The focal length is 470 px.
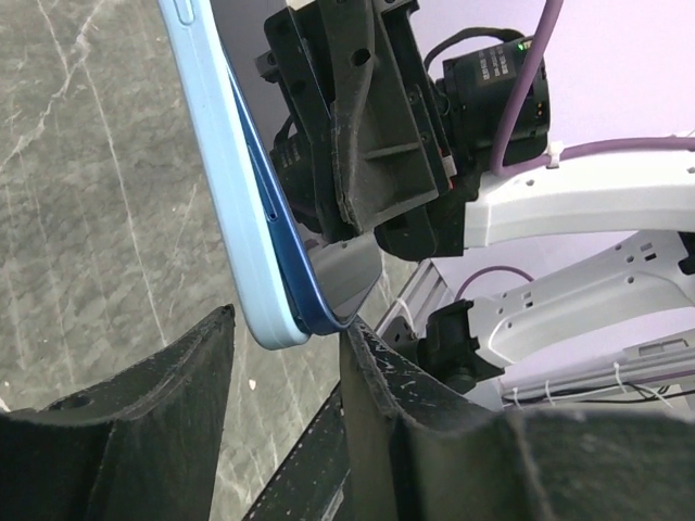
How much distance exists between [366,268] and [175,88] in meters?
0.436

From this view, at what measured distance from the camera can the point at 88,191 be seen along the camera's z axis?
37.2cm

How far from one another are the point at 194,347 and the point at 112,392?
1.03 inches

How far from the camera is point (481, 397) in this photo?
0.781 metres

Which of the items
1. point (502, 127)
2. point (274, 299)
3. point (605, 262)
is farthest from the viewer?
point (605, 262)

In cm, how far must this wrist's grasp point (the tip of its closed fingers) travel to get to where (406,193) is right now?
8.0

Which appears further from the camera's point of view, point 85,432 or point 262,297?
point 262,297

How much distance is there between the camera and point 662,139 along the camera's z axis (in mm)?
327

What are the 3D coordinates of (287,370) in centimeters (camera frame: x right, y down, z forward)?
(-6.2, 11.2, 47.1)

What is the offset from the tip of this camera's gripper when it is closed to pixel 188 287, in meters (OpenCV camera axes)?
(-0.125, 0.006, 0.267)

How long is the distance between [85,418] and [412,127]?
6.86 inches

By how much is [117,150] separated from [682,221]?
1.457ft

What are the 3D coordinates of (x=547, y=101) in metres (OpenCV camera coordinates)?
(0.110, -0.088, 0.268)

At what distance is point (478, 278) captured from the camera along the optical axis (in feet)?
2.674

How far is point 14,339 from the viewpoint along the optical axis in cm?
29.0

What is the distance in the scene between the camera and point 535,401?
32.11 inches

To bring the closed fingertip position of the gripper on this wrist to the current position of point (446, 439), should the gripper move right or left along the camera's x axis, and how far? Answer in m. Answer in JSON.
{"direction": "right", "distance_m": 0.028}

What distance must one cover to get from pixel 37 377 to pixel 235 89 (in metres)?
0.279

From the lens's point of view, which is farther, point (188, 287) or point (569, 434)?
point (188, 287)

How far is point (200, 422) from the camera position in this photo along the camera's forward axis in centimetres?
9.4

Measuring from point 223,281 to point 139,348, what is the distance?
0.115m

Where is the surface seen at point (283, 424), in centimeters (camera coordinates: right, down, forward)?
(-6.1, 15.7, 44.1)

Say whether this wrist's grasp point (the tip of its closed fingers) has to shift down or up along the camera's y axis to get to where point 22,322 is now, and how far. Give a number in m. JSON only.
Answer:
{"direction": "down", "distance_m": 0.024}

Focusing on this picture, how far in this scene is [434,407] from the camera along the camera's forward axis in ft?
0.250

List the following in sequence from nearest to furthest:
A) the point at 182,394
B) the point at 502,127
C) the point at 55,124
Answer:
the point at 182,394 < the point at 502,127 < the point at 55,124

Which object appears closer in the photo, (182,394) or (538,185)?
(182,394)

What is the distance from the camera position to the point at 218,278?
448 mm
